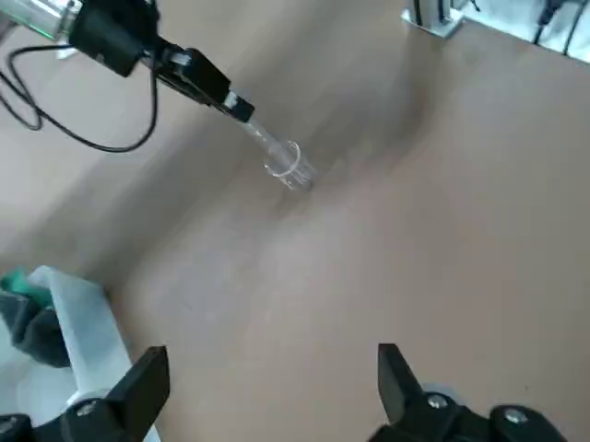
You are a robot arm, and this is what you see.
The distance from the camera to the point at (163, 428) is 466 millimetres.
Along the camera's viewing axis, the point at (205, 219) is 539 millimetres out.
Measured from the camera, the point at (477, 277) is 365 millimetres away.
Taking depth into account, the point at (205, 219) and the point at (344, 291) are 243 millimetres apart.
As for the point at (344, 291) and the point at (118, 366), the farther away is the point at (118, 366).
